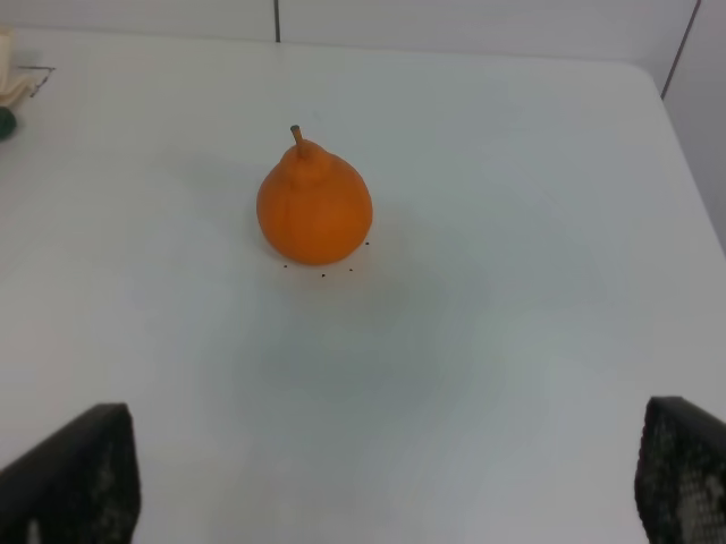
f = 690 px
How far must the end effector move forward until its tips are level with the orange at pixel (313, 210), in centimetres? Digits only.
34.4
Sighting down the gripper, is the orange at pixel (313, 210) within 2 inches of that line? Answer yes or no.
no
